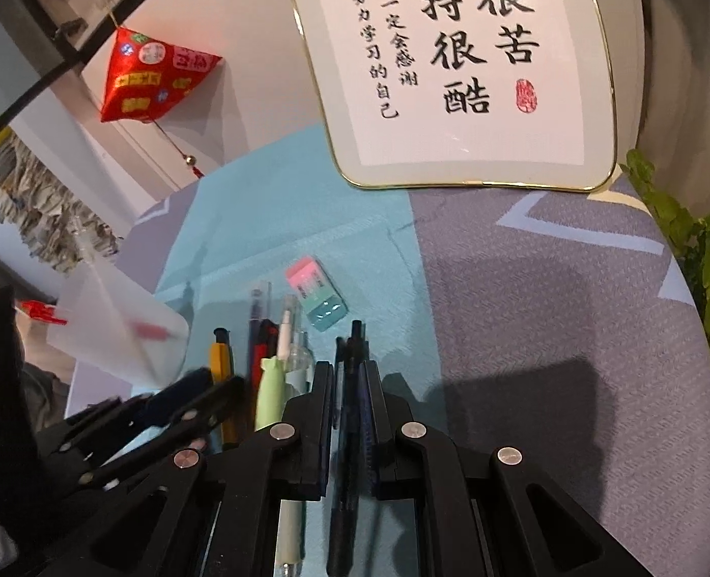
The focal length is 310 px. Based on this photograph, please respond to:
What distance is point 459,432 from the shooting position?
4.68 inches

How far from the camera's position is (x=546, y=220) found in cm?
15.2

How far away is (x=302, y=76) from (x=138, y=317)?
1.486 ft

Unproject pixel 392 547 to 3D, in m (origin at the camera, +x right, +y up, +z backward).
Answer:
(0.017, -0.111, -0.100)

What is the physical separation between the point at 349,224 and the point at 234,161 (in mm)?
235

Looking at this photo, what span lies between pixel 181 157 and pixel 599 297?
72.3 cm

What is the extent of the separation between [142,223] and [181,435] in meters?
0.412

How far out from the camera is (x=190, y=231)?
0.297 metres

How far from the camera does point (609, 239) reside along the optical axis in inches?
5.10

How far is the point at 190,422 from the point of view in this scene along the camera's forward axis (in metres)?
0.113

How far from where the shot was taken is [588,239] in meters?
0.135

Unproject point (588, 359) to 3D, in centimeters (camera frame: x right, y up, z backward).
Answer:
(10.5, -3.2, -11.0)

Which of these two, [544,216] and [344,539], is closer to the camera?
[344,539]

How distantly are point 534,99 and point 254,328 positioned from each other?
0.219 m

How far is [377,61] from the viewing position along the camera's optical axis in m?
0.157

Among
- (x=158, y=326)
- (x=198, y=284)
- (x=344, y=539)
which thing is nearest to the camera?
(x=344, y=539)

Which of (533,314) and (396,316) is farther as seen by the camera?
(396,316)

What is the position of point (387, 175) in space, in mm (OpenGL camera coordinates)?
(22, 76, -203)

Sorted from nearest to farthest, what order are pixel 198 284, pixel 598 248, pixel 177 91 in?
pixel 598 248 < pixel 198 284 < pixel 177 91

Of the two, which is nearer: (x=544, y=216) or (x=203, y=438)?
(x=203, y=438)

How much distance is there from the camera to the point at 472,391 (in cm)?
12.6

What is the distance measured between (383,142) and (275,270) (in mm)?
114

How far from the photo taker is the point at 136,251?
342 millimetres
